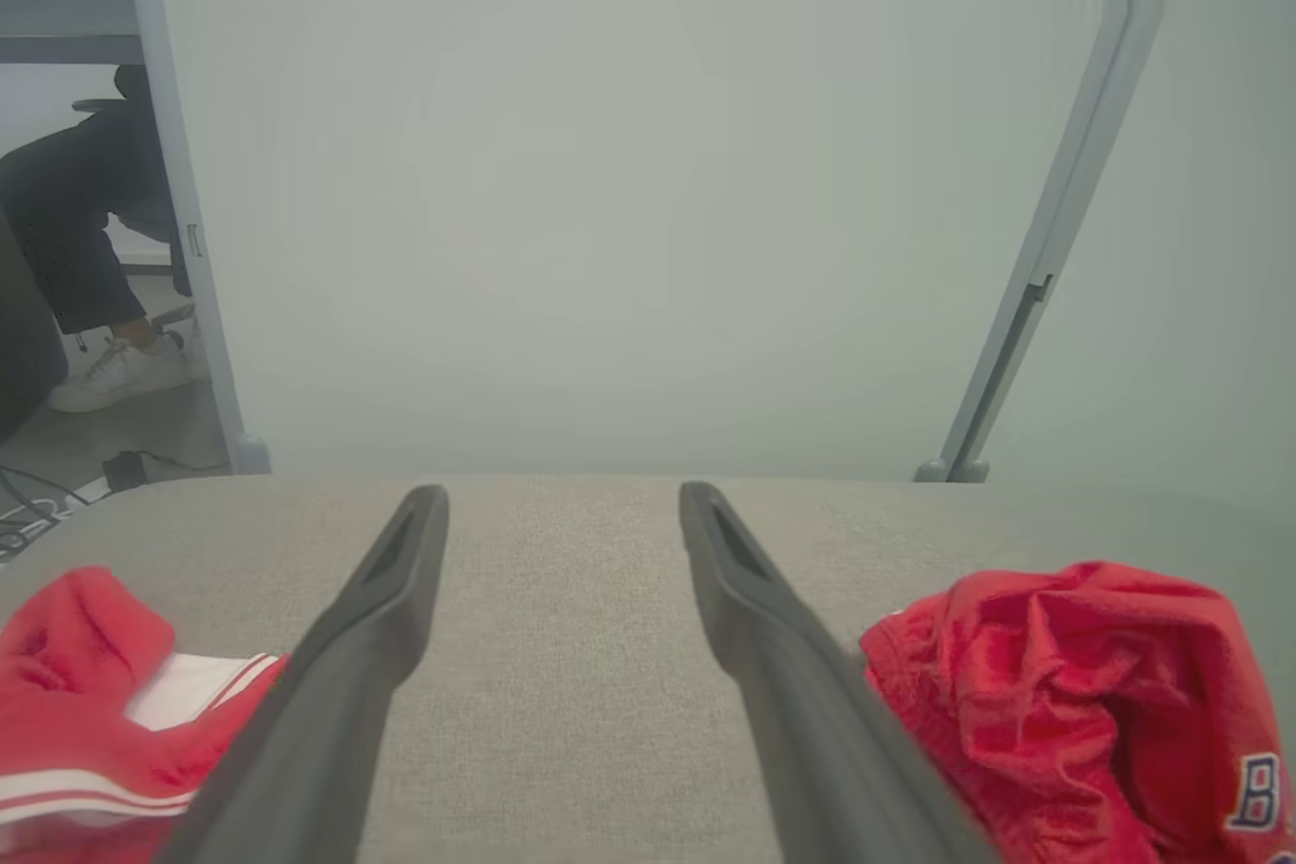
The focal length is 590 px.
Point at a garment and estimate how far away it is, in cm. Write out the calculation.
Location: (78, 175)
Edges: (68, 128), (111, 323)
Size in the image = √((111 − 68)² + (323 − 128)²) = 200 px
Actual size ≈ 41.5 cm
Distance = focal length × actual size ÷ size in the image = 590 × 41.5 ÷ 200 = 122.4 cm
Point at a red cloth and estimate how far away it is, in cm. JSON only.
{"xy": [1071, 685], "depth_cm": 20.4}
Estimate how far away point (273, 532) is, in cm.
39.5
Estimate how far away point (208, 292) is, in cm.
68.1
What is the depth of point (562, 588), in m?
0.350
